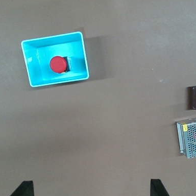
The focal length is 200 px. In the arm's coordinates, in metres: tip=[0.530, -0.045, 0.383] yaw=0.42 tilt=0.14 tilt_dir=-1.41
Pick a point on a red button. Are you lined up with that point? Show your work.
Red button: at (58, 64)
Going straight down, the gripper lands at: (106, 101)
Error right in the image ~ -0.106 m
Error up in the image ~ 0.100 m
Image right, in the arm's axes = (cos(yaw), sin(yaw)) = (cos(0.42), sin(0.42)) = (0.913, 0.408)
Image up, in the arm's axes = (-sin(yaw), cos(yaw)) = (-0.408, 0.913)
Move = error right * image right + error up * image up = -0.106 * (0.913, 0.408) + 0.100 * (-0.408, 0.913) = (-0.138, 0.048) m
Goal = tip + move = (0.530, -0.045) + (-0.138, 0.048) = (0.392, 0.003) m
Length of the move = sqrt((-0.138)**2 + 0.048**2) = 0.146 m
Lined up (within 0.02 m)? 0.146 >= 0.02, so no
